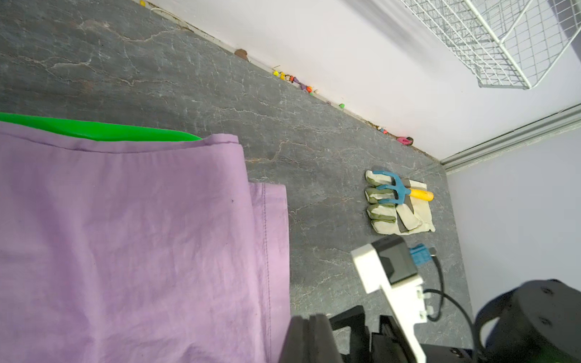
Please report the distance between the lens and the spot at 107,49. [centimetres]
33.6 centimetres

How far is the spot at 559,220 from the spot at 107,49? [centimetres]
96.0 centimetres

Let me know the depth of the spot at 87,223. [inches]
8.1 inches

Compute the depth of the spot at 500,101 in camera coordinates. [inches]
22.4 inches

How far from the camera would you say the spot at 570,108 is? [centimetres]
57.6 centimetres

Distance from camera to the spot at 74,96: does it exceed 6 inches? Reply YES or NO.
YES

